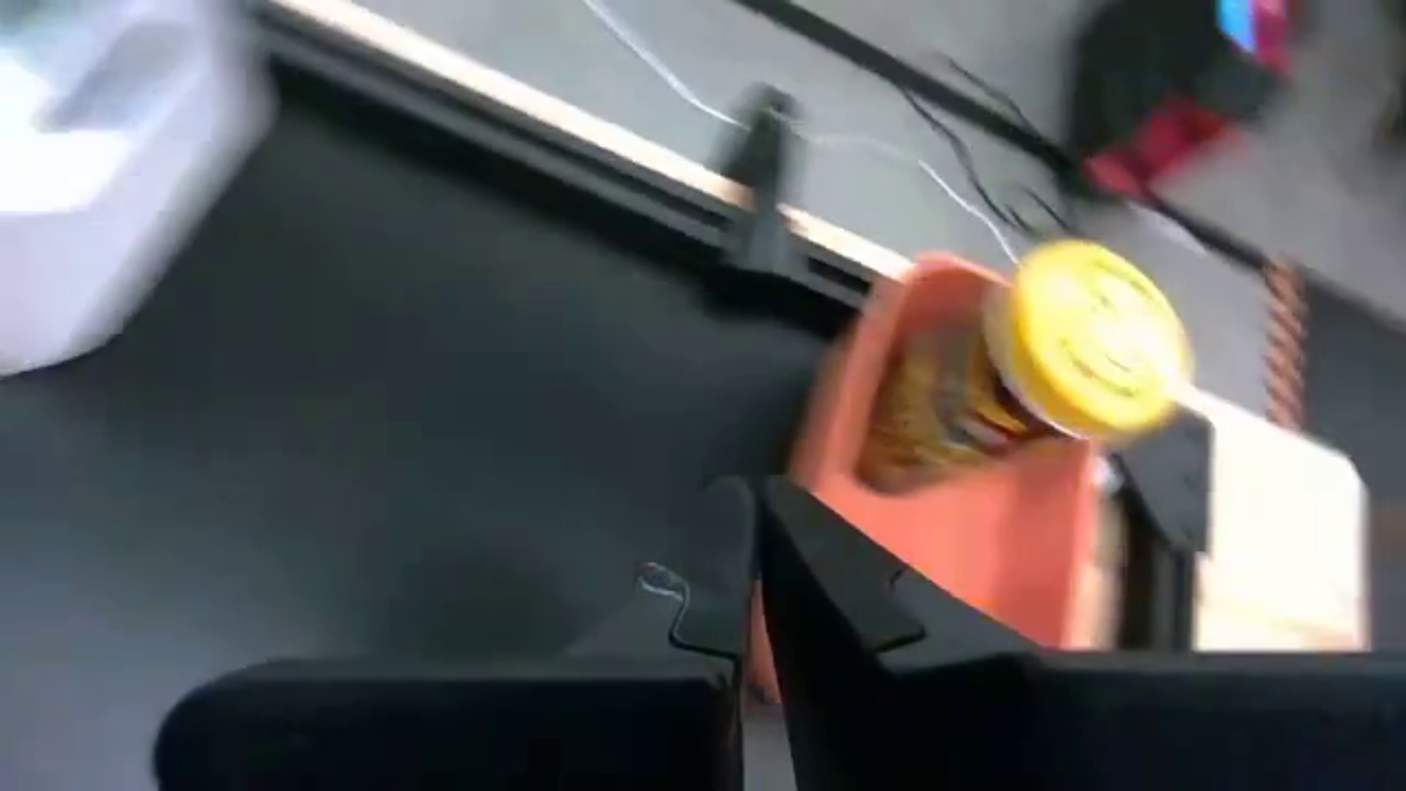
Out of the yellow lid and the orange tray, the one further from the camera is the orange tray.
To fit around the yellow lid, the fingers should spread 4.6 cm.
